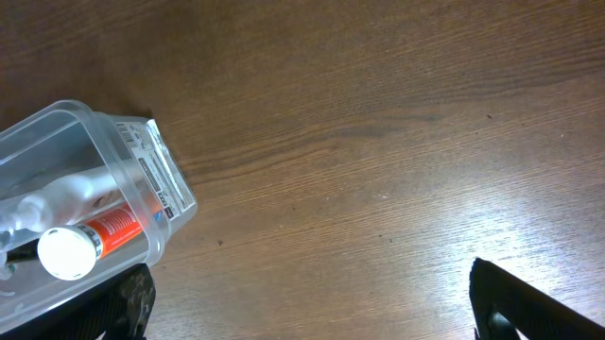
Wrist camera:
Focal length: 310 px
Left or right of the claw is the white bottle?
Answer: left
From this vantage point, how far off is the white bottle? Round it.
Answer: 22 centimetres
